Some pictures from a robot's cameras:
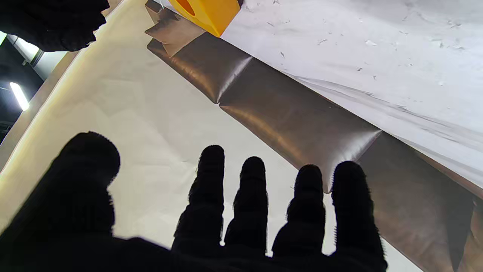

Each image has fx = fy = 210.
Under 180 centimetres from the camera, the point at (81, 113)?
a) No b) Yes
b
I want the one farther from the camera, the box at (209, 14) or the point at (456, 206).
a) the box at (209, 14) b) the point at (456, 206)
b
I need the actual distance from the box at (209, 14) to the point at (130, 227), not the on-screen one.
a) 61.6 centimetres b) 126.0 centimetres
a
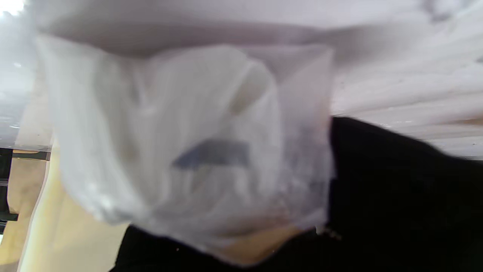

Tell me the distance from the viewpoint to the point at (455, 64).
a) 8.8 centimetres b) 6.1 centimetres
b
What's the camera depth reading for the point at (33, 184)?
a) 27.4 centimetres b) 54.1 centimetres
b
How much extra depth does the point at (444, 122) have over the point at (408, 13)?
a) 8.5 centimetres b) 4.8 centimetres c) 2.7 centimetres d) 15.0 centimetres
a
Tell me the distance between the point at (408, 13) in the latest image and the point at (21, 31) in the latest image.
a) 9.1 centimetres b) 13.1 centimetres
a
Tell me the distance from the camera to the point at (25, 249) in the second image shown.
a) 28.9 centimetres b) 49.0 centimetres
b
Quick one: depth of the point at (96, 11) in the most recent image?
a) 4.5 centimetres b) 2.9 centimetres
a
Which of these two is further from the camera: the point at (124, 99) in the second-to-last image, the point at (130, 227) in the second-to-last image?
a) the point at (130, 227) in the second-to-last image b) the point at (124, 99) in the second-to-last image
b
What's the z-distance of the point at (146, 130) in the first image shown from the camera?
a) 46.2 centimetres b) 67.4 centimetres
b
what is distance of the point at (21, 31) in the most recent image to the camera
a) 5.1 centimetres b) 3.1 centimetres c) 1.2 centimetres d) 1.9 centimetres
a
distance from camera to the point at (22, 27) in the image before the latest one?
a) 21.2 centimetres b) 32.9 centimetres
a
